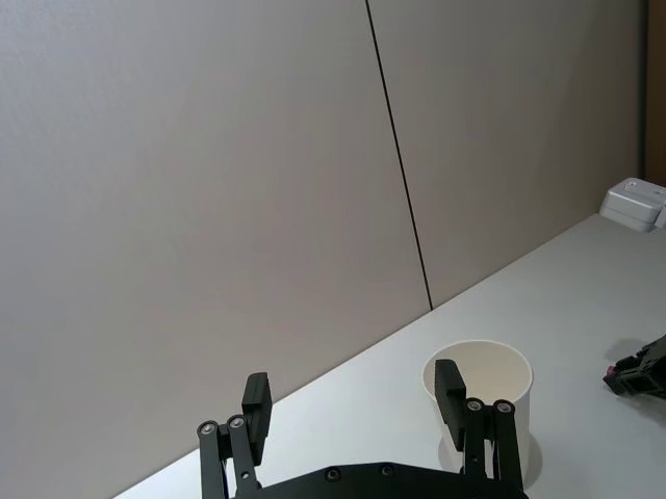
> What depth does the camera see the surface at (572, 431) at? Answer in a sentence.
Measured from the camera, the surface at (572, 431) is 0.387 metres away.
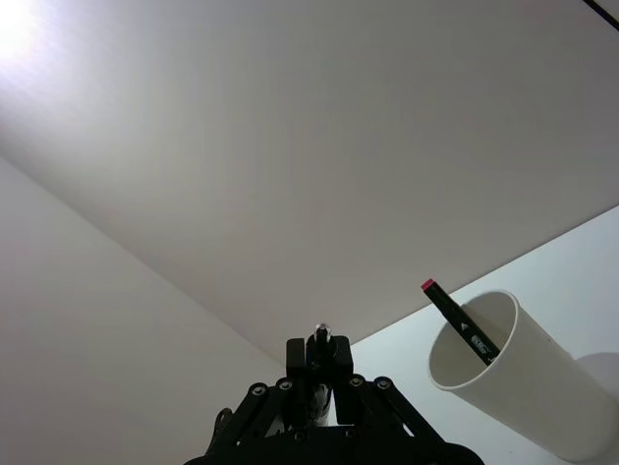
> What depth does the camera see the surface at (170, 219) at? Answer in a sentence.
Measured from the camera, the surface at (170, 219) is 0.849 metres away.
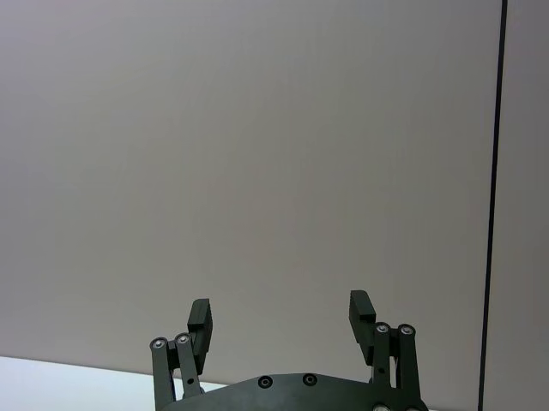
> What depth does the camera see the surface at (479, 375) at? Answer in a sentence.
Measured from the camera, the surface at (479, 375) is 0.341 metres away.
